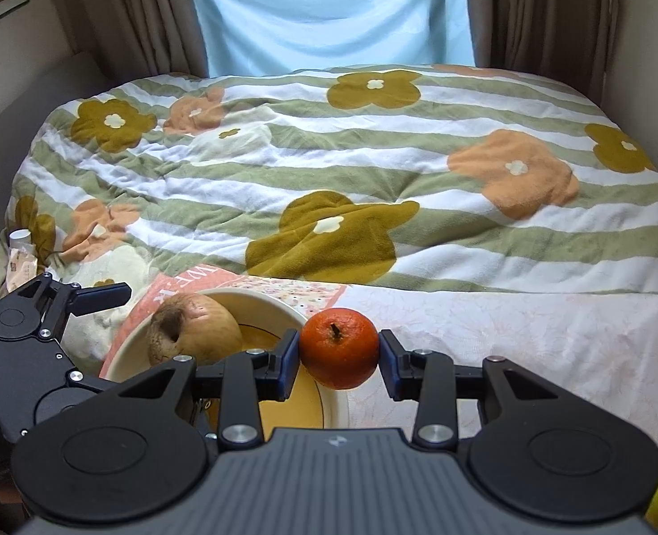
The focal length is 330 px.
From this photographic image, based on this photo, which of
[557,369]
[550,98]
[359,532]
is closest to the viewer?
[359,532]

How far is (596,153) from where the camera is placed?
59.1 cm

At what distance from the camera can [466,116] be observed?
719mm

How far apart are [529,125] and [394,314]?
2.395ft

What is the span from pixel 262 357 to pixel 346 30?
1394 millimetres

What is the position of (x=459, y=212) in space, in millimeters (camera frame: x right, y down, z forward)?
(224, -93, 536)

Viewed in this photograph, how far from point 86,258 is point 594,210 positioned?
1110 millimetres

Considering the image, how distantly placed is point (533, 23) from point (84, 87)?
182.7 cm

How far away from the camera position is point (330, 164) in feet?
2.271

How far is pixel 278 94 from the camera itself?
2.898 feet

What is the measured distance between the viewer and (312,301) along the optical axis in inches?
11.43

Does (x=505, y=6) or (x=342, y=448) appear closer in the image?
(x=342, y=448)

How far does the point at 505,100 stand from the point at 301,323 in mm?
878

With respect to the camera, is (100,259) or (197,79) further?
(197,79)

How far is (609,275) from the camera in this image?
415 millimetres

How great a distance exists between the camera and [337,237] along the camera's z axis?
54.3cm

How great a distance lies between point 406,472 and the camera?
0.156ft

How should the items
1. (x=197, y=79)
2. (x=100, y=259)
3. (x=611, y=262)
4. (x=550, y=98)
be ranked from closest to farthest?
(x=611, y=262) < (x=100, y=259) < (x=550, y=98) < (x=197, y=79)

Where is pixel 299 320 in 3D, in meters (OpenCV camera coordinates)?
(-0.020, 0.037, 0.229)

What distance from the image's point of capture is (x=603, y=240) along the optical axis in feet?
1.508

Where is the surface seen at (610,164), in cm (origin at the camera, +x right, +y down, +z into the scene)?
(67.6, -24.1, 55.6)

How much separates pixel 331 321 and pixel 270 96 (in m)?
0.931

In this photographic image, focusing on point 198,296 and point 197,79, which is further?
point 197,79
